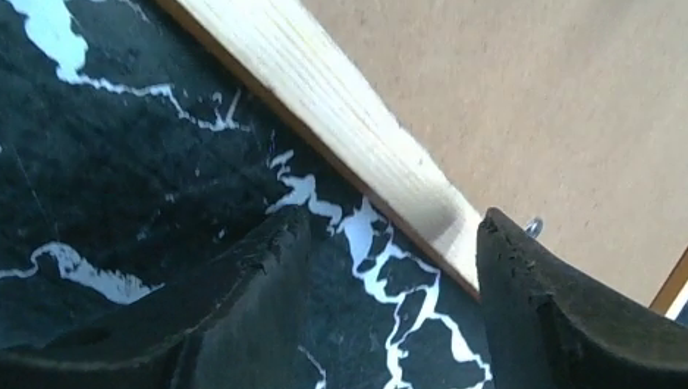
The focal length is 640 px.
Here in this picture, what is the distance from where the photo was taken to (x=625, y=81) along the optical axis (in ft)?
0.643

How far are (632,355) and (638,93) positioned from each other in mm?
169

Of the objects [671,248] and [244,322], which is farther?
[671,248]

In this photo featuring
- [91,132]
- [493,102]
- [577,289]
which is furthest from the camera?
[493,102]

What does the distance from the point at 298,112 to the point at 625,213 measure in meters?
0.167

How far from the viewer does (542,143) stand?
18.3 centimetres

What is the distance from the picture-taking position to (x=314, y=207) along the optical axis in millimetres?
154

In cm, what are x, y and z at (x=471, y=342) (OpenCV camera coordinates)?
(4.6, 5.2, 22.6)

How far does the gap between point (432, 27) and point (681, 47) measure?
0.403ft

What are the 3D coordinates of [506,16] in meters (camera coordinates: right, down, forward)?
(0.040, -0.044, 0.151)

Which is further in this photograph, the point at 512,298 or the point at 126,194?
the point at 126,194

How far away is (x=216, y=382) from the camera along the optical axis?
81 millimetres

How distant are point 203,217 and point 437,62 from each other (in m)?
0.062

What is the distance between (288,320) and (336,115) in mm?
43

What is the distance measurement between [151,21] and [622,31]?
0.459 ft

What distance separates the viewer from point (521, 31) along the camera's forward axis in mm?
157

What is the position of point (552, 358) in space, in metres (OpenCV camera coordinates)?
(0.026, 0.020, 0.078)

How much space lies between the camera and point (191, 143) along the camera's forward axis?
0.128 metres

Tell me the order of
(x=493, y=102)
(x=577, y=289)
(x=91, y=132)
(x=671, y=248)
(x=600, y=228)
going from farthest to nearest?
(x=671, y=248), (x=600, y=228), (x=493, y=102), (x=91, y=132), (x=577, y=289)

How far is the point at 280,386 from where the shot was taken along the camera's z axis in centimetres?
12.4

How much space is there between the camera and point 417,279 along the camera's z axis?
191 mm

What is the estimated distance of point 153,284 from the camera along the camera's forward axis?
0.137 meters

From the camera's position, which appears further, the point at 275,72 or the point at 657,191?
the point at 657,191
